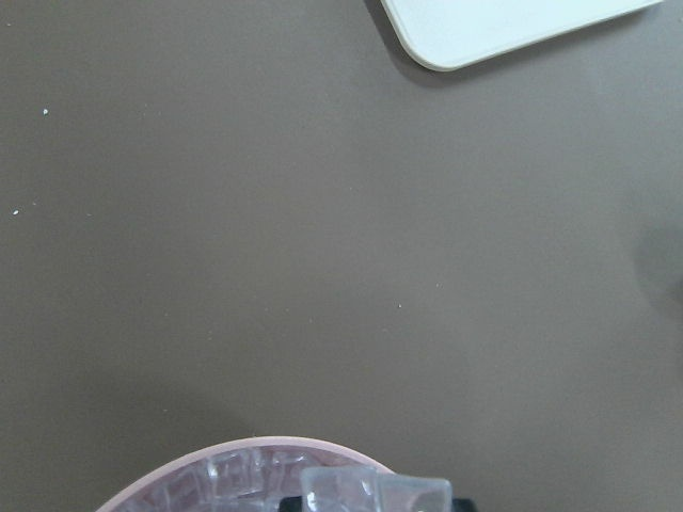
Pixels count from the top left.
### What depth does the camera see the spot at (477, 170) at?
380 millimetres.

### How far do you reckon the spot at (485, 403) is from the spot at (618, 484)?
124 millimetres.

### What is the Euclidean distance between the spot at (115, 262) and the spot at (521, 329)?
280 millimetres.

